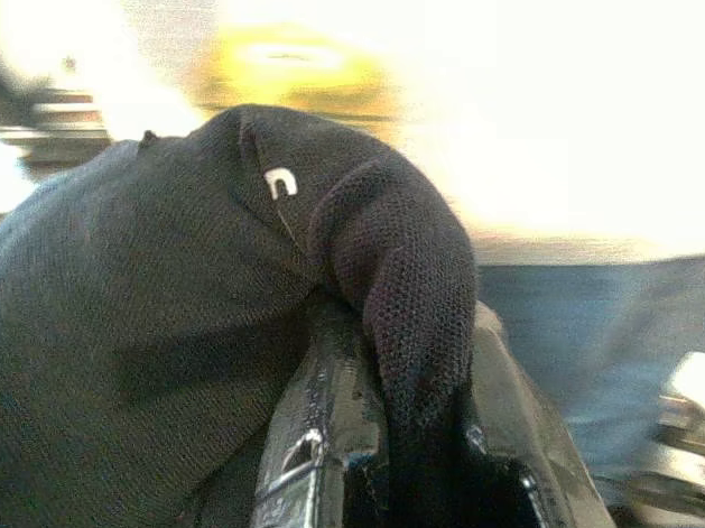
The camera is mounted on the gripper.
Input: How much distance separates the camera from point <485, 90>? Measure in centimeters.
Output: 18.2 centimeters
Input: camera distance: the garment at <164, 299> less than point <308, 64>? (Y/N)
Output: Y
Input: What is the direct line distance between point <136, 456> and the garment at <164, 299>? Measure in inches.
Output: 1.1 inches
